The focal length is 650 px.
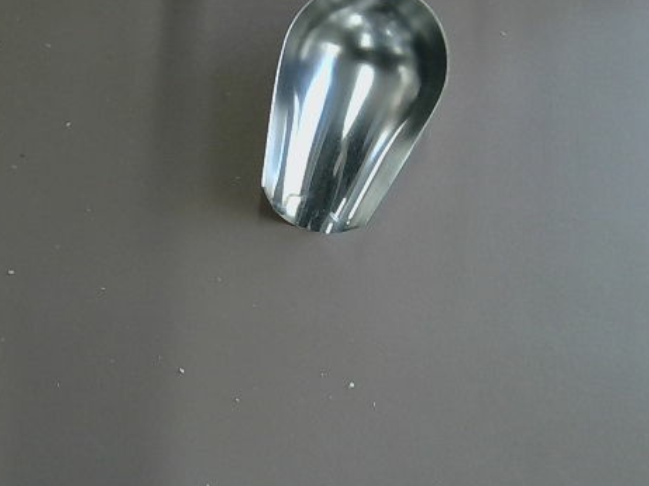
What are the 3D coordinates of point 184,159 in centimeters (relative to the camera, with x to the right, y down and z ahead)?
(-8.7, -5.2, 39.8)

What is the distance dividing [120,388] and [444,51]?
275mm

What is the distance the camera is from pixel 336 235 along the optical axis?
0.406 m

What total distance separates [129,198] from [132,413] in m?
0.129

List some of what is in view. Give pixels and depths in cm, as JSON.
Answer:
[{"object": "metal scoop", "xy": [353, 104], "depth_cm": 39.0}]

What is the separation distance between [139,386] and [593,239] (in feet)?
0.979

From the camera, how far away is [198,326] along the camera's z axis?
390 mm

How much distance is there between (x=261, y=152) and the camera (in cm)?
40.5

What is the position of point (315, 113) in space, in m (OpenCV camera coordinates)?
(-0.006, -0.078, 0.387)

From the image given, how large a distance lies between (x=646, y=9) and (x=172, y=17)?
31.6cm

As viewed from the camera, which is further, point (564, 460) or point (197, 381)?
point (564, 460)

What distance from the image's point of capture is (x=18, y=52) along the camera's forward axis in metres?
0.390

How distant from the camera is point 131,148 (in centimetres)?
39.4

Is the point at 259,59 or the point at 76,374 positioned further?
the point at 259,59

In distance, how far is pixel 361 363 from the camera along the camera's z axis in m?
0.402

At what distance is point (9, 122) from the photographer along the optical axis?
15.17 inches

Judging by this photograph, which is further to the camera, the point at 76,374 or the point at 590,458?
the point at 590,458

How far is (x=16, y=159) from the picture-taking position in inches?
15.12
